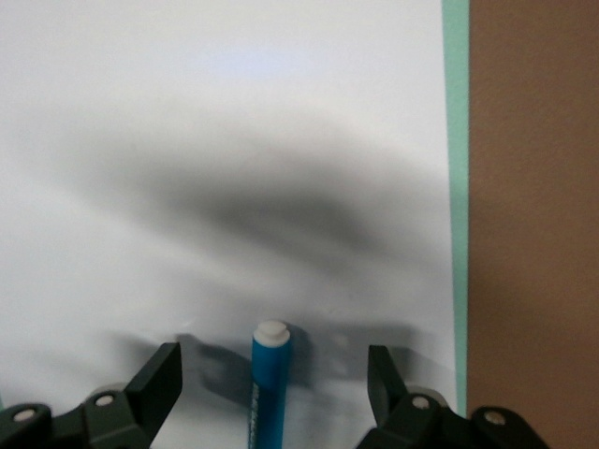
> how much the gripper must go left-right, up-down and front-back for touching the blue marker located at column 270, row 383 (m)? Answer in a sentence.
You'd move 0.002 m left, 0.005 m down and 0.013 m back.
